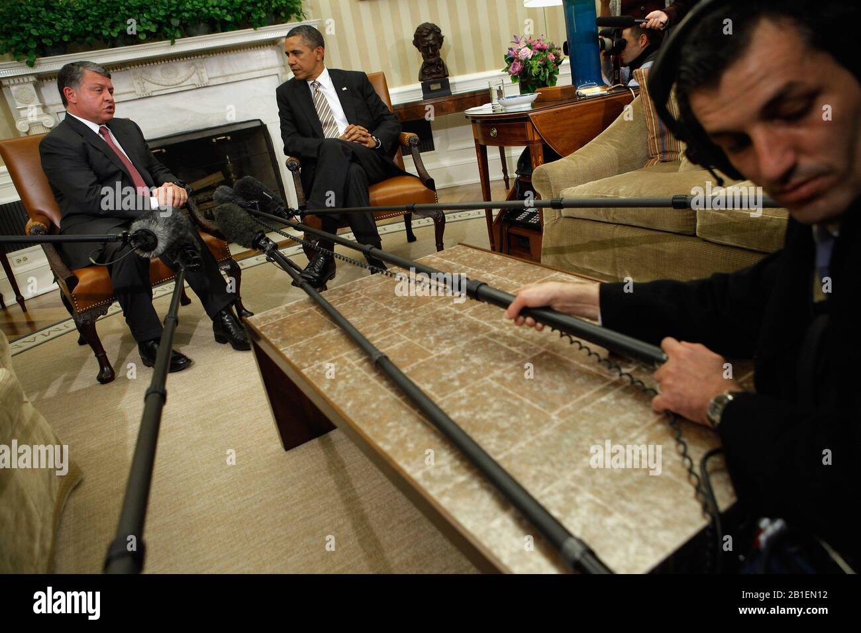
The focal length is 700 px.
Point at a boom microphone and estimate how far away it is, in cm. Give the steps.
Location: (165, 238)
Edge pixels: (132, 223), (200, 252)
Apparent size = √((200 − 132)² + (252 − 223)²) = 74 px
True size ≈ 21.1 cm
Distance = focal length × true size / apparent size = 700 × 21.1 / 74 = 199.6 cm
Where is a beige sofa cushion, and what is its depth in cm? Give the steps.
Location: (642, 189)
Edge pixels: (563, 197), (709, 178)
Apparent size = √((709 − 563)² + (197 − 178)²) = 147 px
True size ≈ 44.9 cm
Distance = focal length × true size / apparent size = 700 × 44.9 / 147 = 213.8 cm
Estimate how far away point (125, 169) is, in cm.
261.8
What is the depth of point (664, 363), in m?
1.114
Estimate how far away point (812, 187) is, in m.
0.894
